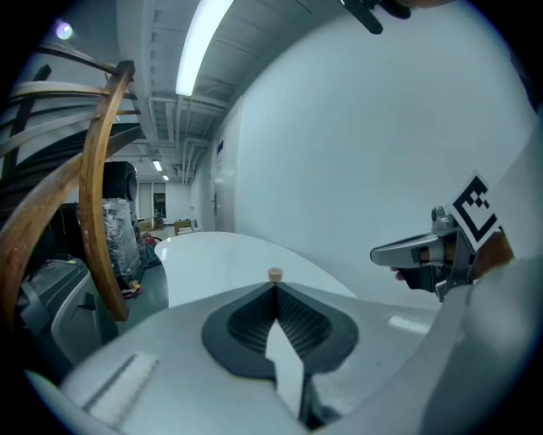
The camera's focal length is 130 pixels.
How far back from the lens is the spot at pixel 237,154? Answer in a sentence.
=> The spot at pixel 237,154 has a depth from the camera of 105.1 centimetres.
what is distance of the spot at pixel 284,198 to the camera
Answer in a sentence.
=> In this image, the depth of the spot at pixel 284,198 is roughly 63.9 centimetres.
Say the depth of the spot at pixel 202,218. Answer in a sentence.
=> The camera is separated from the spot at pixel 202,218 by 283.2 centimetres.
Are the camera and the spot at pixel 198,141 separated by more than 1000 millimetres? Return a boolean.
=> true
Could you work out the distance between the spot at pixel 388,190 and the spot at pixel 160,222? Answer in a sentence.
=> Taking depth into account, the spot at pixel 388,190 and the spot at pixel 160,222 are 548.4 centimetres apart.
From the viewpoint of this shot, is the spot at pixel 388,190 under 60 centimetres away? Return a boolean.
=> true
